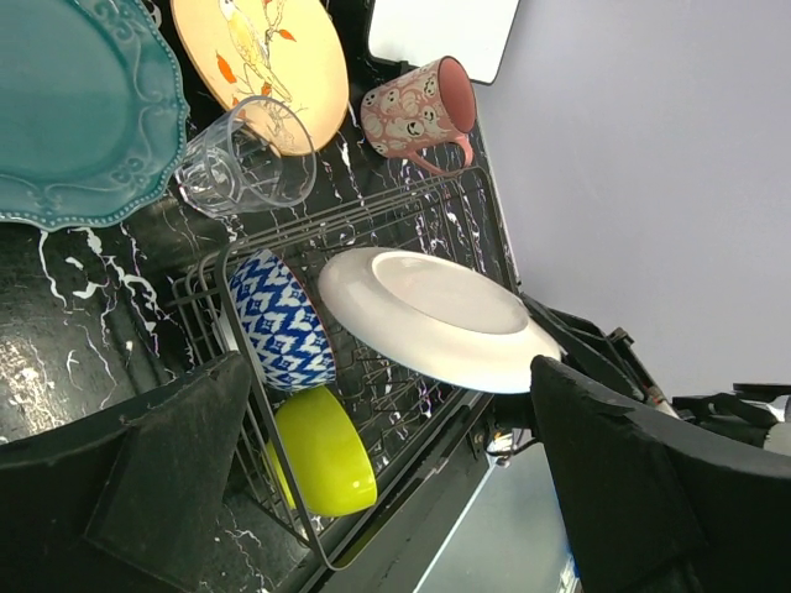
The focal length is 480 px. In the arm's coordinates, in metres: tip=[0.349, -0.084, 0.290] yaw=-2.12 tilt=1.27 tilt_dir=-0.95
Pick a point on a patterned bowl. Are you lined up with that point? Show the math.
Patterned bowl: at (281, 321)
Going straight down, the gripper lands at: (62, 380)
Error right in the picture ≈ 0.083 m
Error up in the picture ≈ 0.040 m
Picture right, in the arm's axes = (cos(yaw), sin(yaw)) = (cos(-2.12), sin(-2.12)) = (-0.522, -0.853)
Picture up, in the arm's axes = (-sin(yaw), cos(yaw)) = (0.853, -0.522)
Move = error right × picture right + error up × picture up = 0.083 × (-0.522, -0.853) + 0.040 × (0.853, -0.522) = (-0.009, -0.092) m
Goal = tip + move = (0.349, -0.084) + (-0.009, -0.092) = (0.340, -0.176) m
Length of the move = √((-0.009)² + (-0.092)²) = 0.092 m
Lined up (within 0.02 m)? 0.092 ≥ 0.02, so no
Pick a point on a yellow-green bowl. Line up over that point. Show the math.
Yellow-green bowl: at (328, 457)
Going straight down, the gripper lands at: (62, 380)
Error right in the picture ≈ 0.138 m
Error up in the picture ≈ -0.051 m
Picture right, in the arm's axes = (cos(yaw), sin(yaw)) = (cos(-2.12), sin(-2.12)) = (-0.522, -0.853)
Picture up, in the arm's axes = (-sin(yaw), cos(yaw)) = (0.853, -0.522)
Move = error right × picture right + error up × picture up = 0.138 × (-0.522, -0.853) + (-0.051) × (0.853, -0.522) = (-0.116, -0.091) m
Goal = tip + move = (0.349, -0.084) + (-0.116, -0.091) = (0.233, -0.175) m
Length of the move = √((-0.116)² + (-0.091)²) = 0.147 m
Lined up to begin with (within 0.02 m)? 0.147 ≥ 0.02, so no
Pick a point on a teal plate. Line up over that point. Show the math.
Teal plate: at (94, 108)
Going straight down, the gripper lands at: (62, 380)
Error right in the picture ≈ -0.008 m, ignoring height (the point only appears right of the landing spot because of the viewpoint)
Error up in the picture ≈ 0.195 m
Picture right, in the arm's axes = (cos(yaw), sin(yaw)) = (cos(-2.12), sin(-2.12)) = (-0.522, -0.853)
Picture up, in the arm's axes = (-sin(yaw), cos(yaw)) = (0.853, -0.522)
Move = error right × picture right + error up × picture up = -0.008 × (-0.522, -0.853) + 0.195 × (0.853, -0.522) = (0.171, -0.095) m
Goal = tip + move = (0.349, -0.084) + (0.171, -0.095) = (0.520, -0.179) m
Length of the move = √(0.171² + (-0.095)²) = 0.196 m
Lined up to begin with (within 0.02 m)? 0.196 ≥ 0.02, so no
